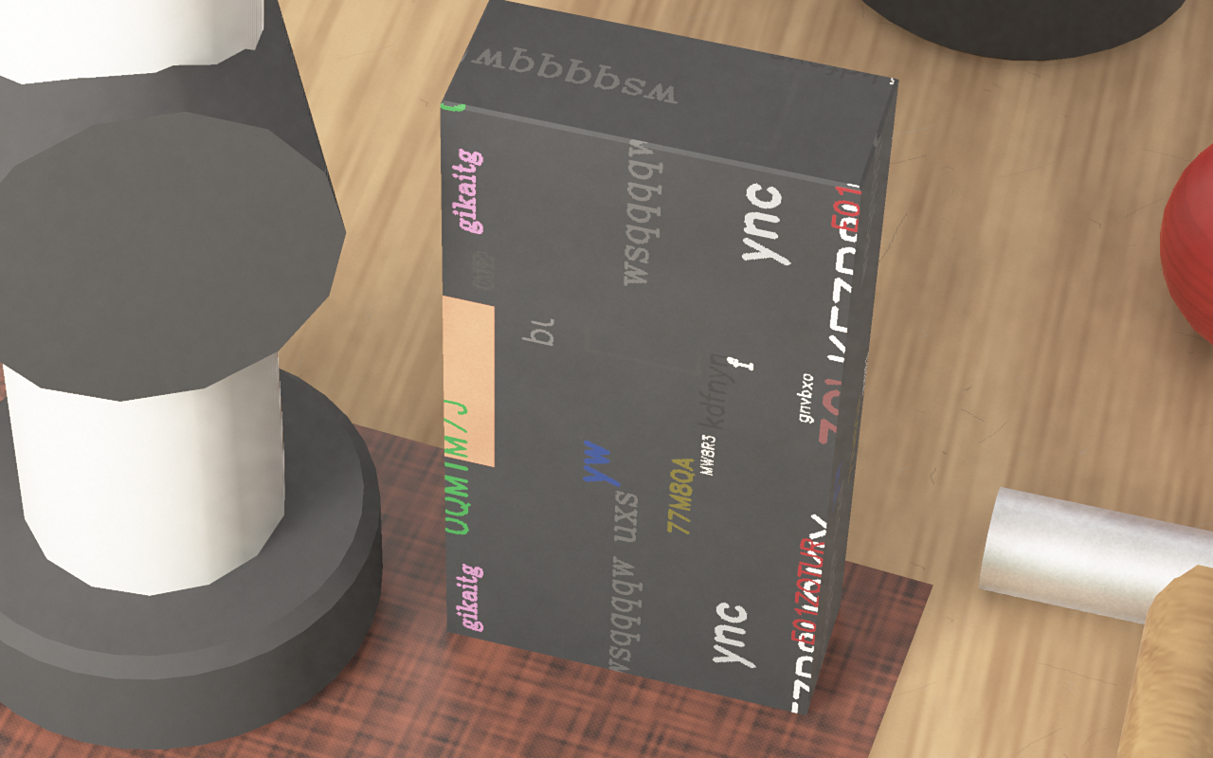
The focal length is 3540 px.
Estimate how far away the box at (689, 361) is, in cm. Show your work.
Real size ≈ 9.9 cm
Opposite edges: (443, 334), (865, 381)
Apparent size = √((865 - 443)² + (381 - 334)²) = 425 px
Distance from the camera = focal length × real size / apparent size = 3540 × 9.9 / 425 = 82.5 cm
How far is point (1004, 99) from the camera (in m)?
1.037
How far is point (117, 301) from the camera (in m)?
0.761
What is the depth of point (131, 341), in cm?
77.1
